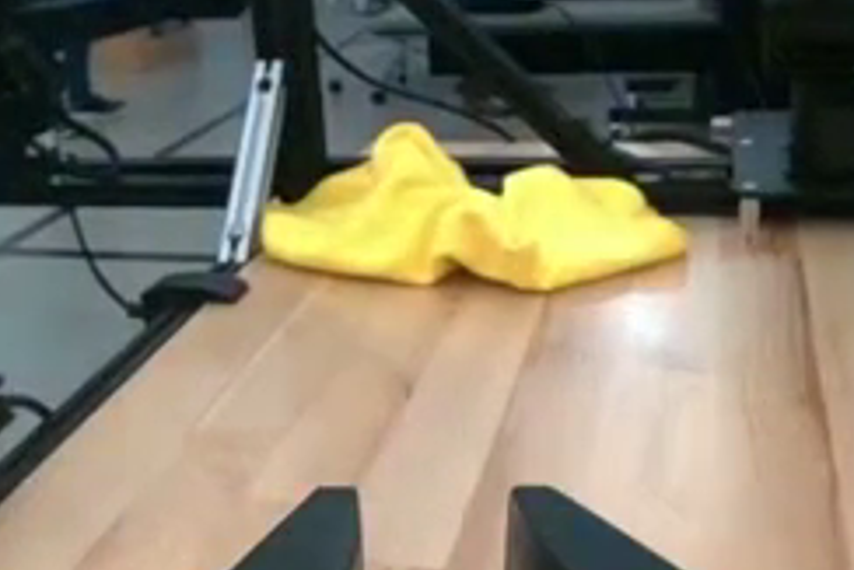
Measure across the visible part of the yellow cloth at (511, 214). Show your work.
Physical span ~ 25.3 cm
Opposite edges: (312, 192), (681, 233)
Span in the image = sqrt((681 - 312)**2 + (233 - 192)**2) = 371 px
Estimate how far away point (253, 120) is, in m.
0.78
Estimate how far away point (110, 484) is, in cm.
49.2
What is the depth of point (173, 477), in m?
0.49
